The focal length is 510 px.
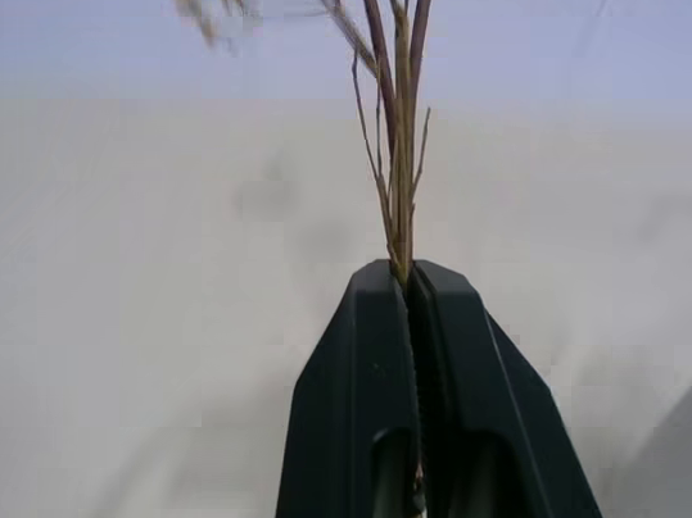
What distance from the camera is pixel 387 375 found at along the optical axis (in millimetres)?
63

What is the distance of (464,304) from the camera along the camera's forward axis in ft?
0.246

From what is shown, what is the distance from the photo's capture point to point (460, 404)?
0.202 ft

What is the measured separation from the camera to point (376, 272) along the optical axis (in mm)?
86

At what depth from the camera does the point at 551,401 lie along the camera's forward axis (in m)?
0.065

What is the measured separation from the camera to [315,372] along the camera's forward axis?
0.068 m

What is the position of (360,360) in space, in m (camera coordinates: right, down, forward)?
(0.002, 0.013, 0.065)

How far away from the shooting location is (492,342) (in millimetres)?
70

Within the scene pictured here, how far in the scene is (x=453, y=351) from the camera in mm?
68

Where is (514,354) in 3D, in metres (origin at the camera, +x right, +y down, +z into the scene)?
(0.024, 0.013, 0.071)

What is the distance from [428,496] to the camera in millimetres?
72
